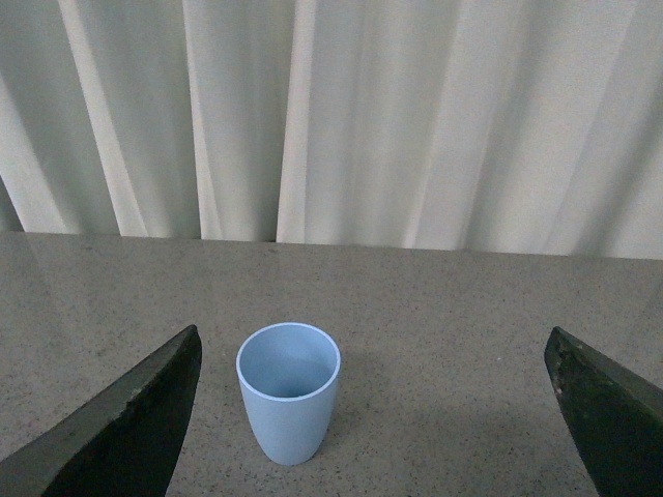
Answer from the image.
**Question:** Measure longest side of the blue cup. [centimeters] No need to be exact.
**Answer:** 12 cm

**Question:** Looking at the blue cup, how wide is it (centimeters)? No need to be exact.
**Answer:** 7 cm

